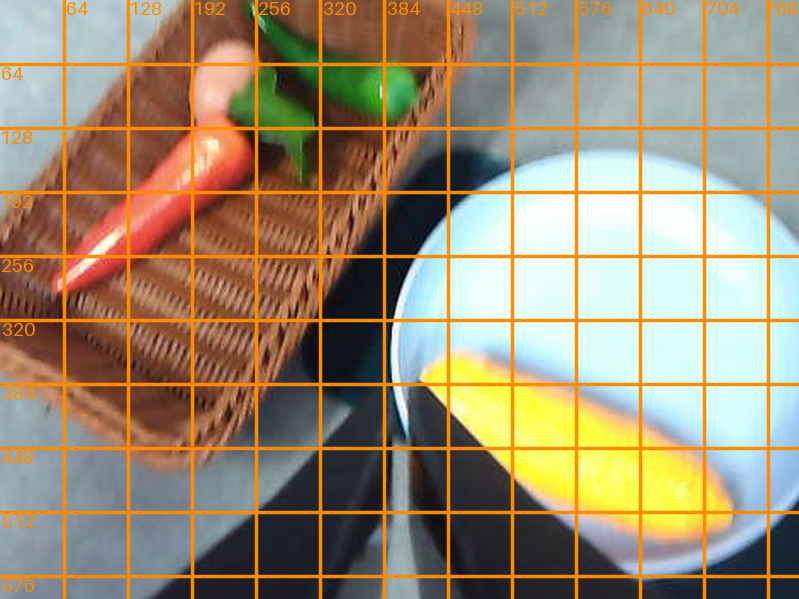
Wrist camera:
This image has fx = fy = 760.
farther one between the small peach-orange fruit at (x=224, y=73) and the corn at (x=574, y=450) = small peach-orange fruit
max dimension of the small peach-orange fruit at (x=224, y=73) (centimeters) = 5.6
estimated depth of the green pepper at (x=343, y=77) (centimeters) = 44.3
